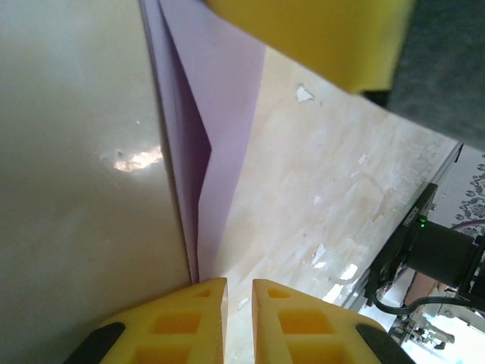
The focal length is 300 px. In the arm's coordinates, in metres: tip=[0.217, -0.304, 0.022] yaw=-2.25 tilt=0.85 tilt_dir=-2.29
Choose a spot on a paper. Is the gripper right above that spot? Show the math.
Paper: pixel (208, 62)
Where the gripper would land: (219, 279)
Offset right in the picture: about -0.003 m
Offset up in the picture: about 0.067 m
Picture right, in the arm's axes = (cos(yaw), sin(yaw)) = (cos(-2.25), sin(-2.25)) = (-0.628, -0.778)
Picture up, in the arm's axes = (-sin(yaw), cos(yaw)) = (0.778, -0.628)
Move = offset right * picture right + offset up * picture up = -0.003 * (-0.628, -0.778) + 0.067 * (0.778, -0.628) = (0.054, -0.040) m
Target = tip + move = (0.217, -0.304) + (0.054, -0.040) = (0.271, -0.344) m
Length of the move = sqrt(0.054^2 + (-0.040)^2) = 0.067 m
Lined up (within 0.02 m)? 0.067 >= 0.02, so no
